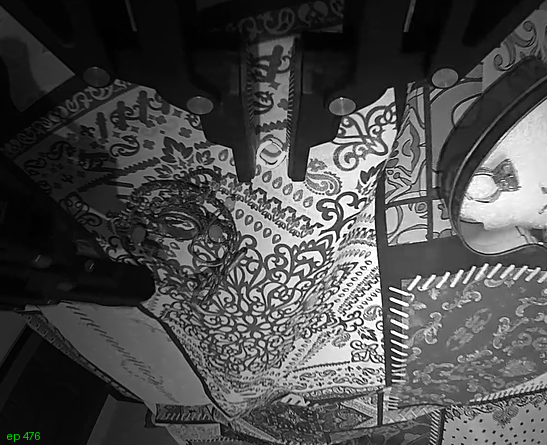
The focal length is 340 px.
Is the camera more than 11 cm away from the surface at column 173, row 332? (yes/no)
Yes

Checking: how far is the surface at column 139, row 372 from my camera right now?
33.3 cm

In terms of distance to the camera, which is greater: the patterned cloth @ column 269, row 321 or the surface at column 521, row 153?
The patterned cloth @ column 269, row 321

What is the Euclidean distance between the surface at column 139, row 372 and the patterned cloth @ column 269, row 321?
23.8 cm

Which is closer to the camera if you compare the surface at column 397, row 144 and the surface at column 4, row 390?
The surface at column 397, row 144

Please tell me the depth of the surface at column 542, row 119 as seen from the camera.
10.9 cm

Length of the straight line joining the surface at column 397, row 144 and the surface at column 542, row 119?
7.5 cm

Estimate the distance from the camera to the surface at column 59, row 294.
12.7 cm

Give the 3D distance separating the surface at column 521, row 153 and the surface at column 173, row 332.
24.6 cm

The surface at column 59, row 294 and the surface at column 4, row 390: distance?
120.9 cm

